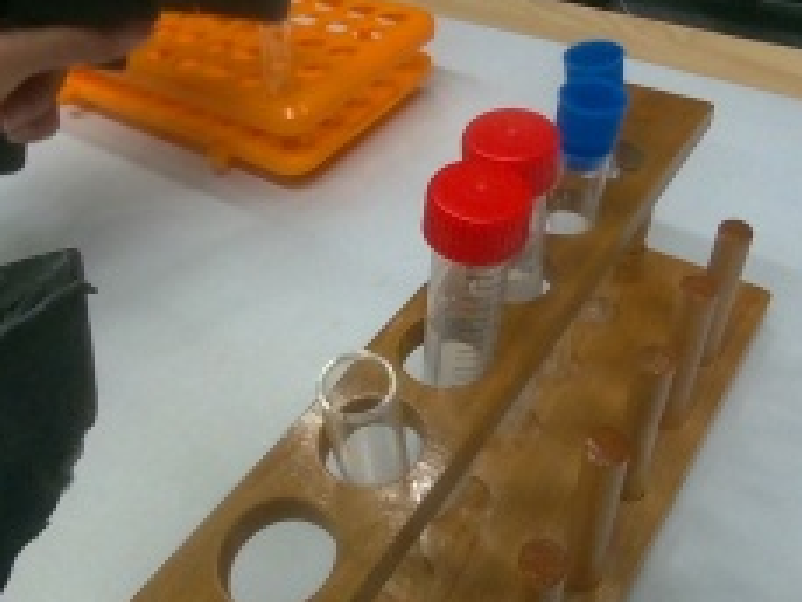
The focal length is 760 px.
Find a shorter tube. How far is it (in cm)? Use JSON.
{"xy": [355, 379], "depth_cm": 15.9}
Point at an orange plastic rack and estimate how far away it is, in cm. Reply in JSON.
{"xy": [264, 92], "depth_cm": 36.3}
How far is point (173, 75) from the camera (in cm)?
38.6
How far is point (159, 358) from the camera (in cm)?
30.2
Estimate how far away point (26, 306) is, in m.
0.074
